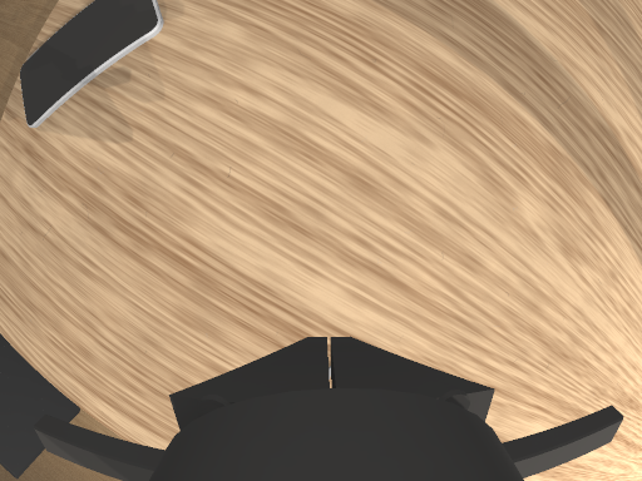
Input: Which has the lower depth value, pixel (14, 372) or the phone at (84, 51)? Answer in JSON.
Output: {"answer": "phone at (84, 51)"}
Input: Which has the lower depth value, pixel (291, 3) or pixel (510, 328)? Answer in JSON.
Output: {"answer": "pixel (291, 3)"}
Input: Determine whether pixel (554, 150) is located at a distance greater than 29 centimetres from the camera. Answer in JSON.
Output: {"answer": false}
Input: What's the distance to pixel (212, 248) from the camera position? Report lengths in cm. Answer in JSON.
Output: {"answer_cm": 22.0}
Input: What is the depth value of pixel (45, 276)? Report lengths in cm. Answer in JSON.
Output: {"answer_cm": 22.5}
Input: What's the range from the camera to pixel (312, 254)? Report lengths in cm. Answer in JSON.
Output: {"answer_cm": 22.1}
